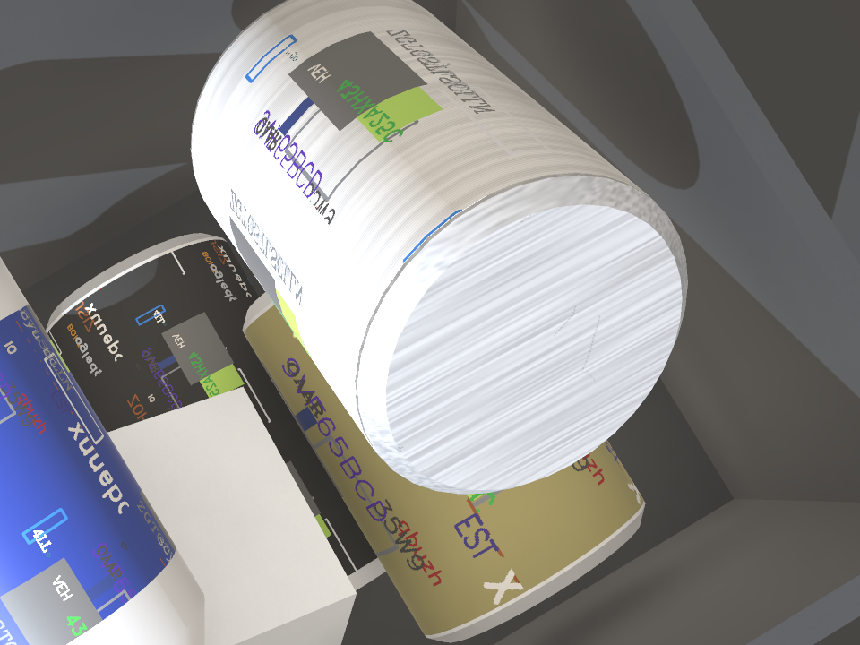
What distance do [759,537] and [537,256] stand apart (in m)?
0.15

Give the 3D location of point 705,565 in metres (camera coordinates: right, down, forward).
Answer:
(0.075, 0.066, 0.390)

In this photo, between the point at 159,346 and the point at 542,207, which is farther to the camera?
the point at 159,346

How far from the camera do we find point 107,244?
502 mm

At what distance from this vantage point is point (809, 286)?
0.29 m

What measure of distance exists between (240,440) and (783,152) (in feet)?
0.53

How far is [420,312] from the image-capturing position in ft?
0.86

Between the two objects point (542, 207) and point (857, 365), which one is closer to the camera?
point (542, 207)

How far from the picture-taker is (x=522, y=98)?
0.987ft

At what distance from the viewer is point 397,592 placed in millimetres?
488

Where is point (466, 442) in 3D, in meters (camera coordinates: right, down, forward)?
(0.007, 0.024, 0.285)

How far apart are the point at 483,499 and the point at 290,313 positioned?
102 millimetres

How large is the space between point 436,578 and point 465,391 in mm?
123

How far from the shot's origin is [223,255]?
1.492 feet

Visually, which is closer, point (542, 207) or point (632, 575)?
point (542, 207)

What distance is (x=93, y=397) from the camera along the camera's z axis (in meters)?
0.44

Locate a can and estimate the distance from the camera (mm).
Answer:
(437, 241), 259 mm

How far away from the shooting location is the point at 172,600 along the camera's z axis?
30.7 centimetres
